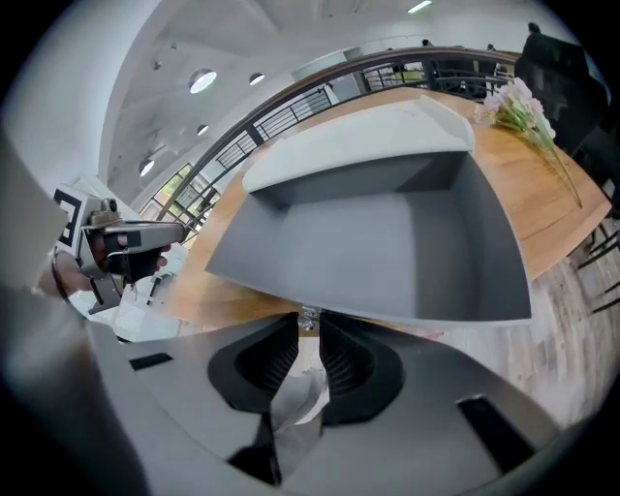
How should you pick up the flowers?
Gently by the stems, without squeezing the petals
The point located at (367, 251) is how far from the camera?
About 13.0 cm from the camera.
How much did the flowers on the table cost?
I can't tell that from the photo
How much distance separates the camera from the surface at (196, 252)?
About 35.1 cm from the camera.
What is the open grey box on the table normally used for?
Storing or holding things
